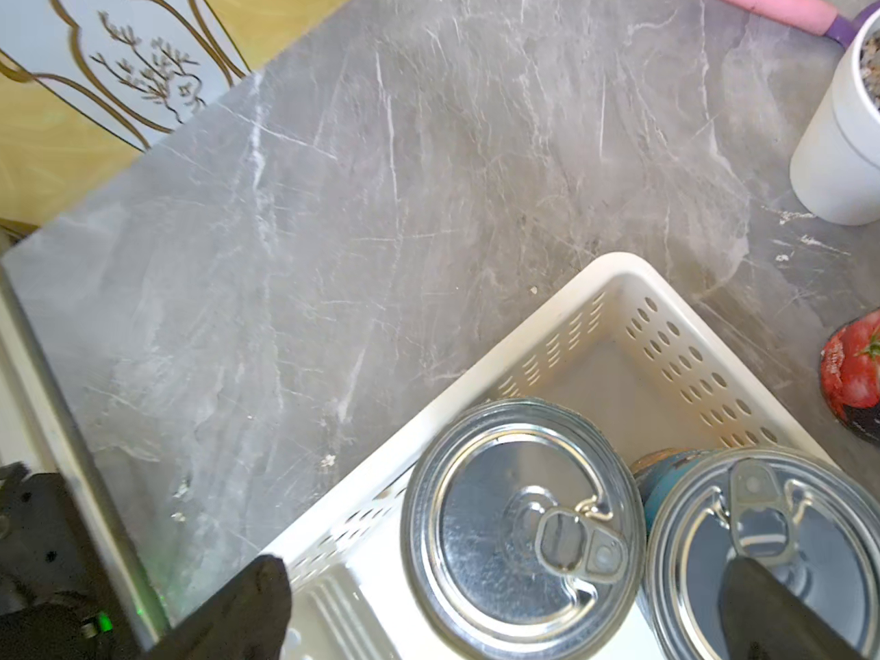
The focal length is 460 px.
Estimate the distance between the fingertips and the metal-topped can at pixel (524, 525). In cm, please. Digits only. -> 7.3
